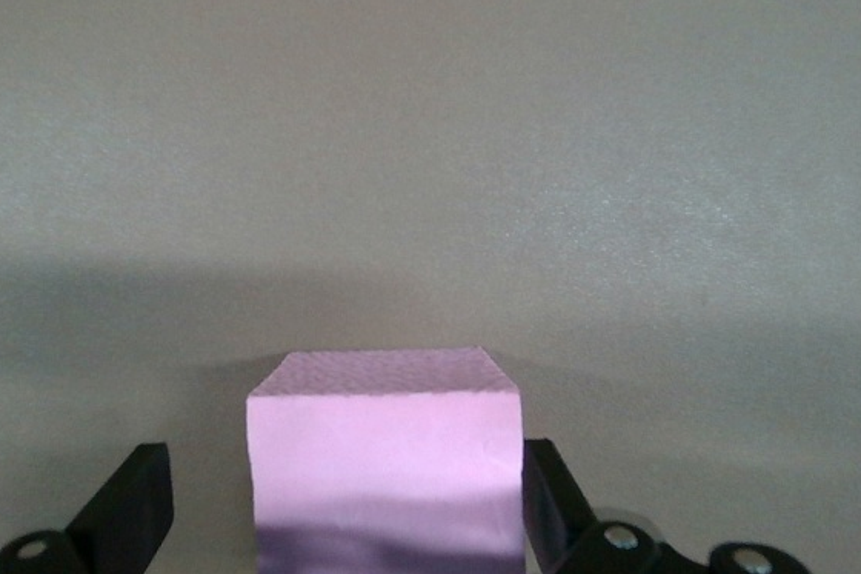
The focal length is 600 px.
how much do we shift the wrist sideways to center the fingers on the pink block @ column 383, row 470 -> Right 1.0cm
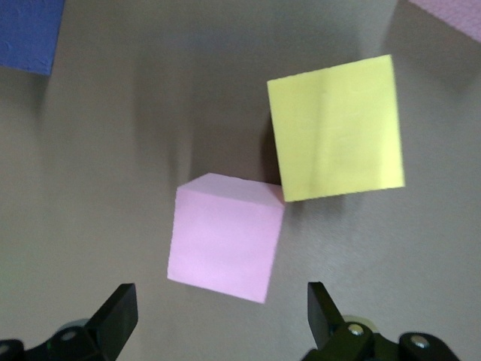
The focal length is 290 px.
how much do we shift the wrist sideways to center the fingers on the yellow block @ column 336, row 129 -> Right 5.7cm
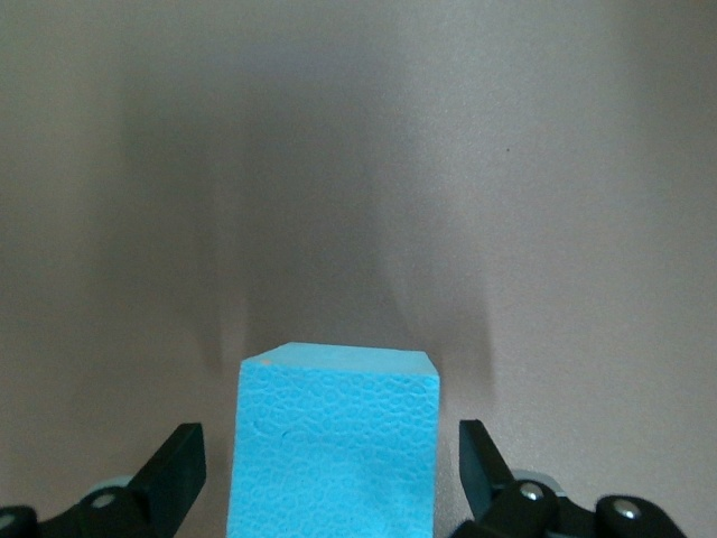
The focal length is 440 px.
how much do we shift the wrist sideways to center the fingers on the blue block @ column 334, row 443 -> Right 0.3cm
